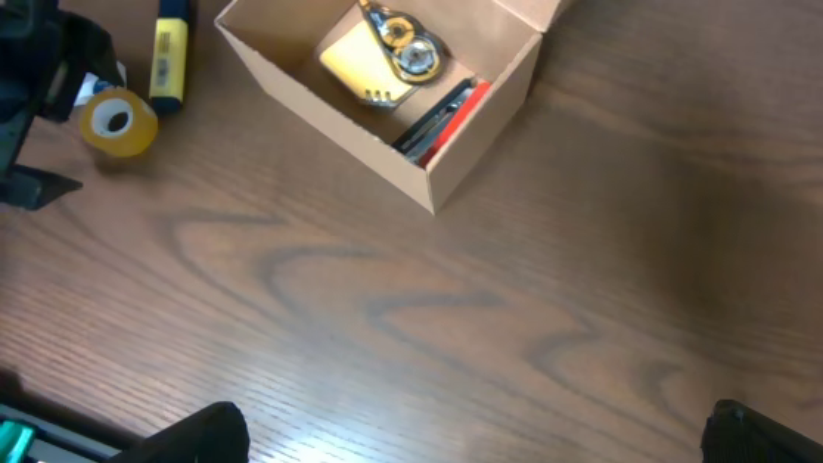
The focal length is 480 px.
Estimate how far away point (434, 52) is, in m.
0.406
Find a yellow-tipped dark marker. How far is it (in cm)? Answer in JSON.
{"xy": [168, 71], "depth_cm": 41.2}
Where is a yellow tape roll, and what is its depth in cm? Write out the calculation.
Location: (120, 118)
Opposite edges: (104, 150), (135, 94)
Apparent span = √((135 − 104)² + (150 − 94)²) = 64 px
Real span ≈ 5.3 cm
Distance from the camera = focal length × real span / apparent span = 480 × 5.3 / 64 = 39.8 cm
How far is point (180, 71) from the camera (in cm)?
41.7
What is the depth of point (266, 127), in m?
0.422
